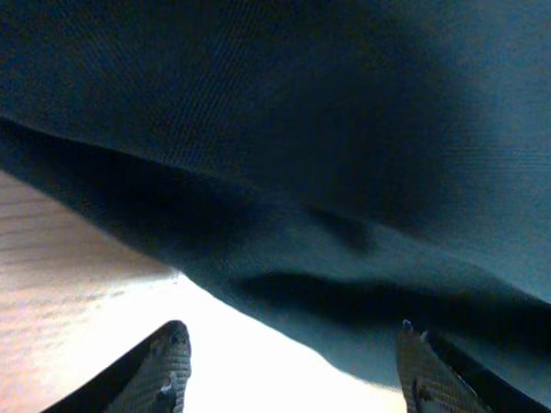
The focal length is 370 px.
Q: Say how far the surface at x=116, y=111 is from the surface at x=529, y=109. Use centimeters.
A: I'd say 11.1 centimeters.
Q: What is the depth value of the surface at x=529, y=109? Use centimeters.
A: About 10.2 centimeters.
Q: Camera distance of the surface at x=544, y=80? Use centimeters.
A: Its depth is about 10.1 centimeters.
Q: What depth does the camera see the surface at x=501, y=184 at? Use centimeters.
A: Roughly 10.3 centimeters from the viewpoint.
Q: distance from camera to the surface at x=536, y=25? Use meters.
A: 0.096 meters or so.
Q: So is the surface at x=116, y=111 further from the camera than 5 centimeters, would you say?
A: Yep
